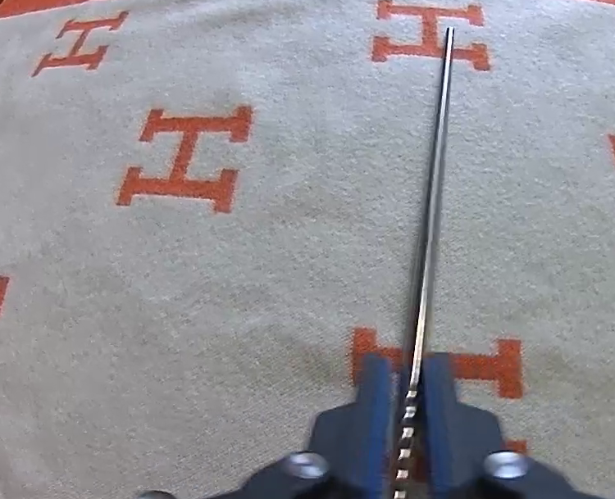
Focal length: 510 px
point (280, 234) / the blanket at (258, 274) distance	1.4 cm.
the blanket at (258, 274) range from camera	15.0 cm.
real distance the metal chopstick at (435, 175) to point (272, 118)	6.2 cm.
point (280, 234) distance from viewpoint	15.4 cm.
distant one of point (72, 9), point (272, 118)	Point (72, 9).
proximity winner point (572, 406) vs the metal chopstick at (435, 175)	Point (572, 406).
